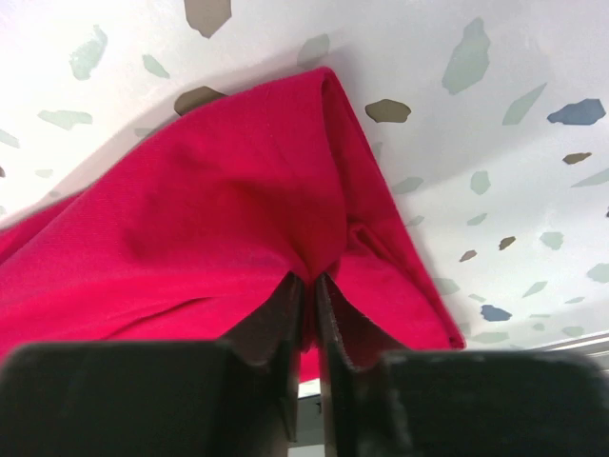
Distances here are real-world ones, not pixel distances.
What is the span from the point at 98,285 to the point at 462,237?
0.162 m

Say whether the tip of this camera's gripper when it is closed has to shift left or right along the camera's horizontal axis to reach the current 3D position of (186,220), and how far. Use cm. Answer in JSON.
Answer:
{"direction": "left", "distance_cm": 4.7}

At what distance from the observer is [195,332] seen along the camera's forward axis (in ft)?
0.683

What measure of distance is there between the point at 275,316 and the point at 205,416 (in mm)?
65

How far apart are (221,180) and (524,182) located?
0.360ft

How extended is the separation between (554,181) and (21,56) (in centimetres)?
17.9

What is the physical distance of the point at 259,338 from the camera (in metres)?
0.081

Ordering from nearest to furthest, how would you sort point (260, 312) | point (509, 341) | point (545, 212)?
point (260, 312), point (545, 212), point (509, 341)

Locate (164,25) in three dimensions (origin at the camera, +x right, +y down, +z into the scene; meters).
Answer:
(-0.041, -0.058, 0.102)

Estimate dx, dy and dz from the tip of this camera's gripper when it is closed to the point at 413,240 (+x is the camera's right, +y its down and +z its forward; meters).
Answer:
(0.045, -0.015, 0.012)

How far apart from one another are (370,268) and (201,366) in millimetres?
134

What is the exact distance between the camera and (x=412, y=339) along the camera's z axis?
0.668ft

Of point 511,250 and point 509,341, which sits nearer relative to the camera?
point 511,250

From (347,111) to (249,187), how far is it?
4.4 cm

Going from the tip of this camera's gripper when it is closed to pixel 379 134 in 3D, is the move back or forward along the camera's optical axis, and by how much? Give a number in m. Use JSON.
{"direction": "back", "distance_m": 0.026}

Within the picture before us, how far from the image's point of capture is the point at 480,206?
14.4cm

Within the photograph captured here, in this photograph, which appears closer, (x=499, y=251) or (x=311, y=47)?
(x=311, y=47)

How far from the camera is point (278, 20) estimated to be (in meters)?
0.099

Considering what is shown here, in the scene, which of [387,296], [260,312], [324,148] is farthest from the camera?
[387,296]

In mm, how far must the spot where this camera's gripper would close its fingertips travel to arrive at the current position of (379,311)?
53

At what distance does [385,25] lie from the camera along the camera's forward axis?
9.8cm

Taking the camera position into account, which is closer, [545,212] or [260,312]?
[260,312]

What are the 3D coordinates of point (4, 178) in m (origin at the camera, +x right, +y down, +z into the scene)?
(-0.124, -0.022, 0.148)

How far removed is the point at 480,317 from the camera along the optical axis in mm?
205

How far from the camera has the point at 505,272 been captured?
0.572 ft

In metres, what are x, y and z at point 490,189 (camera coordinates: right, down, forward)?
(0.066, -0.016, 0.138)

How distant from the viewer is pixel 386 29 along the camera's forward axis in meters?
0.099
